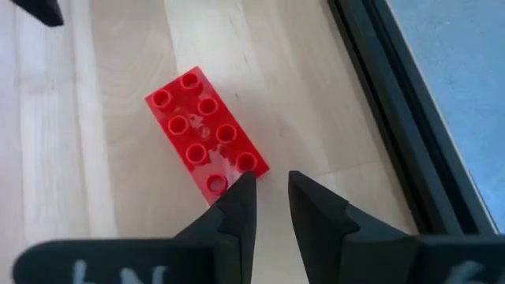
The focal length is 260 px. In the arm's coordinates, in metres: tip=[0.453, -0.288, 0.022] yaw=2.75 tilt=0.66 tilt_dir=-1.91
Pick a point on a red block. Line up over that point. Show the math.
Red block: at (218, 152)
Spot straight below the gripper: (271, 193)
Gap right in the image: about -0.027 m
Gap up in the image: about 0.017 m
Image right, in the arm's axes = (cos(yaw), sin(yaw)) = (cos(2.75), sin(2.75)) = (-0.924, 0.382)
Image up, in the arm's axes = (-sin(yaw), cos(yaw)) = (-0.382, -0.924)
Move = gap right * image right + gap up * image up = -0.027 * (-0.924, 0.382) + 0.017 * (-0.382, -0.924) = (0.018, -0.026) m
New position = tip + move = (0.453, -0.288) + (0.018, -0.026) = (0.471, -0.314) m
Length of the move = sqrt(0.018^2 + (-0.026)^2) = 0.032 m
Lined up to begin with (within 0.02 m)? 0.032 >= 0.02, so no
